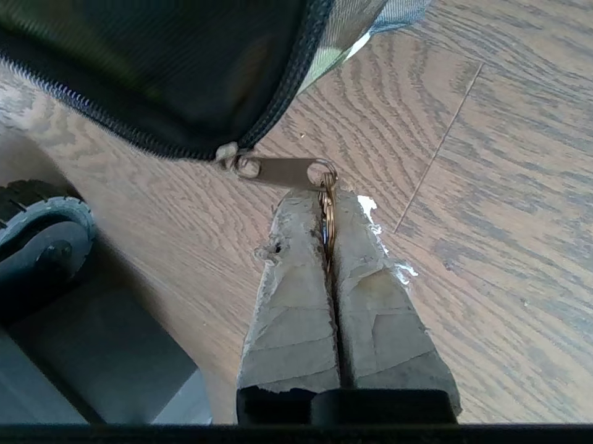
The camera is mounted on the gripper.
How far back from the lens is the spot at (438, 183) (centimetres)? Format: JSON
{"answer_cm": 26.3}
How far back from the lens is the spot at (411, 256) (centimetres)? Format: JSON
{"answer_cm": 30.3}
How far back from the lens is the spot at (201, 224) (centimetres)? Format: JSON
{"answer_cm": 40.7}
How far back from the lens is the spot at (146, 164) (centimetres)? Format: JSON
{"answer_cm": 39.9}
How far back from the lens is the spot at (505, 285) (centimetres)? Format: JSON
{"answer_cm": 27.8}
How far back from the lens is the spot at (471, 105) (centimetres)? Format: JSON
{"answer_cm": 22.8}
